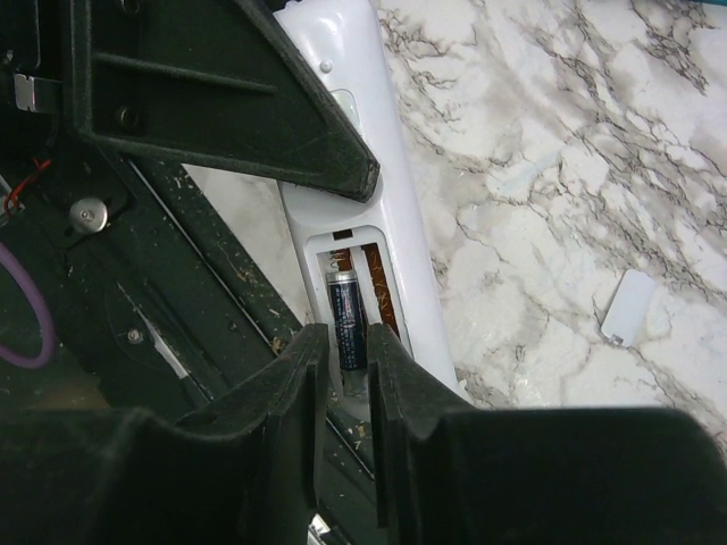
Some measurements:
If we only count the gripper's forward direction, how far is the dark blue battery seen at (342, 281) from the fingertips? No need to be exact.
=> About 1 cm along the axis.
